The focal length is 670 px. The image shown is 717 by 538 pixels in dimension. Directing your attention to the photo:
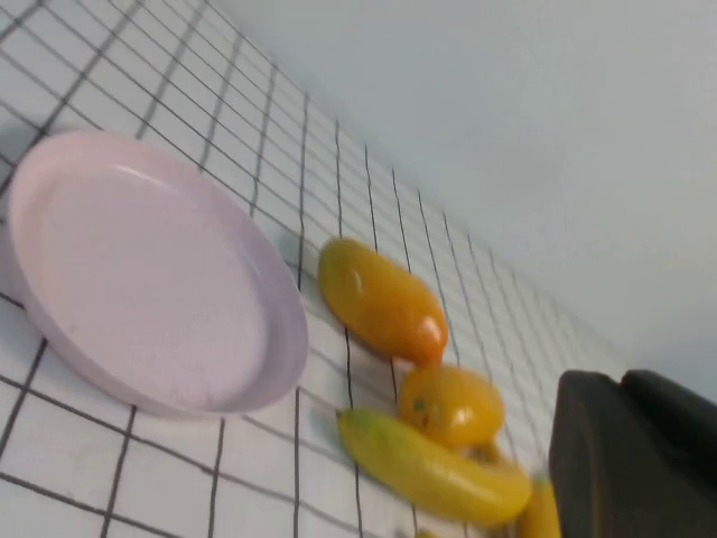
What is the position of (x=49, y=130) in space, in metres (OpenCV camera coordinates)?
(-0.172, -0.083, 0.385)

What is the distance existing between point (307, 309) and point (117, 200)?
0.147 meters

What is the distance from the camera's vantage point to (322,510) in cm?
35.6

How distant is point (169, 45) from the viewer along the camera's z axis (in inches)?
22.43

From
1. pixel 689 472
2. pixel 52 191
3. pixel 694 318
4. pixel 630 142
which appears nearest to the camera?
pixel 689 472

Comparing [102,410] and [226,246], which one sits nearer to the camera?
[102,410]

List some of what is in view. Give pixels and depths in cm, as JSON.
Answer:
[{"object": "banana", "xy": [430, 471], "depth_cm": 39.2}, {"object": "pink plate", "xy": [146, 281], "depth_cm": 36.6}]

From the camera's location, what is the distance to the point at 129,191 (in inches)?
15.78

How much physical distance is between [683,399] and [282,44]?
0.694 meters

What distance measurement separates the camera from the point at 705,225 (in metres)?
0.883

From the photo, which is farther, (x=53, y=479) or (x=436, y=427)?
(x=436, y=427)

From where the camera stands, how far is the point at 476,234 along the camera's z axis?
87.2 centimetres

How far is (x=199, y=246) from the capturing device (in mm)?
419

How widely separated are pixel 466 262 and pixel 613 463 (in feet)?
2.302

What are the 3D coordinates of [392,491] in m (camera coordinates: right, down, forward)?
(0.023, 0.128, 0.407)

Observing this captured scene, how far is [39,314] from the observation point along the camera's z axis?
28.8 centimetres

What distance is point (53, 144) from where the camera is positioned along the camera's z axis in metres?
0.350

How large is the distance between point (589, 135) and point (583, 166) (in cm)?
4.1
